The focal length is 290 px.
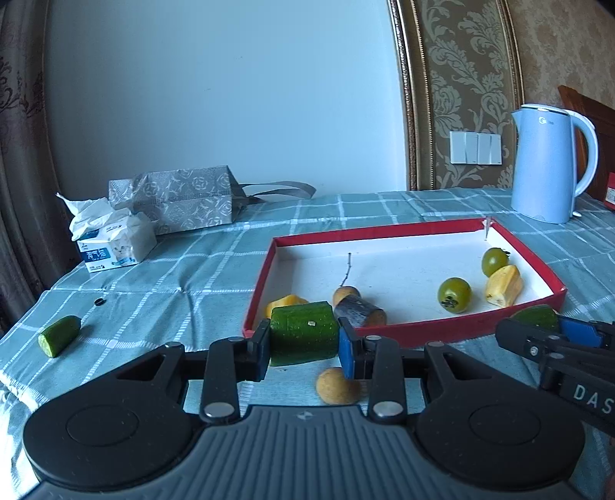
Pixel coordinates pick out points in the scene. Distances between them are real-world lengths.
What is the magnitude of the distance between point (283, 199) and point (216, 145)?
29.6 centimetres

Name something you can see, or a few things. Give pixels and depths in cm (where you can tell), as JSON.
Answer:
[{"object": "brown stemmed fruit", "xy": [343, 294]}, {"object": "red tray", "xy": [422, 226], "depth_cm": 37.1}, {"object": "grey-skinned chunk", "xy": [359, 312], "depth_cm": 22.7}, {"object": "short green cucumber chunk", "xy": [302, 332], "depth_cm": 13.0}, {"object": "small round tan fruit", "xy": [336, 384], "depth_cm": 17.6}]

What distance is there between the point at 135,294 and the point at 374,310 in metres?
0.32

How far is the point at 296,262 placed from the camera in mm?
383

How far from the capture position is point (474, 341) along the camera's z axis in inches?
8.51

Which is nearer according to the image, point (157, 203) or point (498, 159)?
point (157, 203)

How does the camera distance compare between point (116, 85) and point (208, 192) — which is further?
point (116, 85)

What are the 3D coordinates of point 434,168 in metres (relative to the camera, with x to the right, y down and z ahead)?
(0.351, -0.238, 0.695)

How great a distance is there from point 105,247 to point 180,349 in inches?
18.11

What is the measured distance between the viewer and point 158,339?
0.882 ft

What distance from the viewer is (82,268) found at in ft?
1.55

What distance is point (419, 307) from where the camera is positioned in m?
0.27

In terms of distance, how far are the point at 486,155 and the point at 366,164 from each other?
0.36 meters

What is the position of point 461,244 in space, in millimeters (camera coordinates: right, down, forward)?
(223, -18, 365)

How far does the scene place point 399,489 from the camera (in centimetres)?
3.7

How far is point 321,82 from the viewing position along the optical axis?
2.211 feet

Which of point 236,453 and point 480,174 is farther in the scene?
point 480,174

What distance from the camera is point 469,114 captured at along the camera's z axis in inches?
24.48
